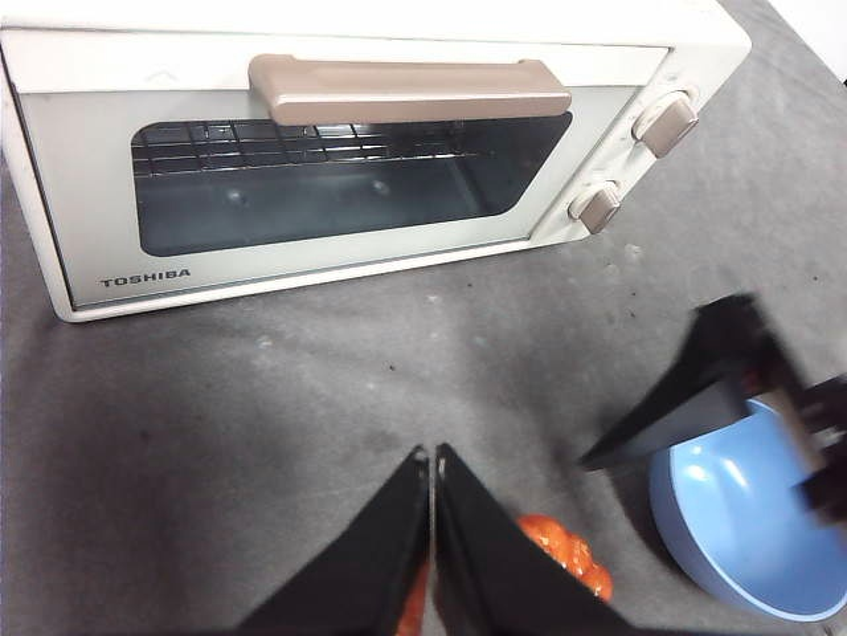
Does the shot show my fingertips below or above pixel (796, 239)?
Below.
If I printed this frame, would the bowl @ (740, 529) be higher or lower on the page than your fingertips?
Lower.
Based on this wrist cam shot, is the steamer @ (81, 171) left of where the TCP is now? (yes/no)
Yes.
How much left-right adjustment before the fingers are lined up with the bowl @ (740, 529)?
Right: 206 mm.
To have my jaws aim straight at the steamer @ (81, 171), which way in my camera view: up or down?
Up.
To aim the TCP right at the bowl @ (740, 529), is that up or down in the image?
Down.
